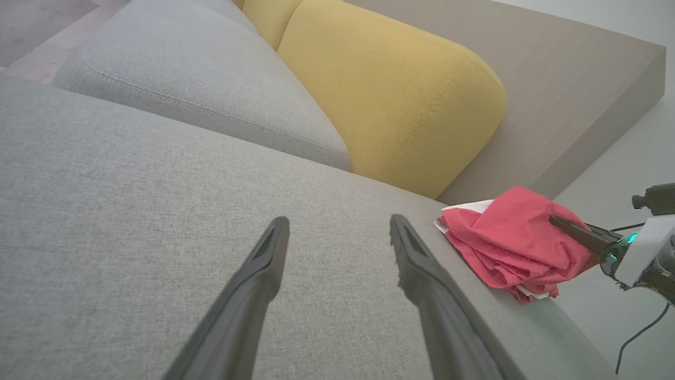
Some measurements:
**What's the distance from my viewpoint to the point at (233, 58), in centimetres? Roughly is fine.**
63 centimetres

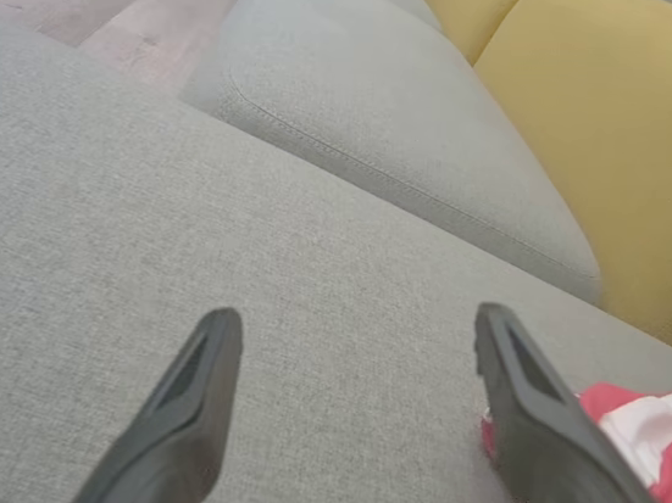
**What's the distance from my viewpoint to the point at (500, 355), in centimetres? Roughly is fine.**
9 centimetres

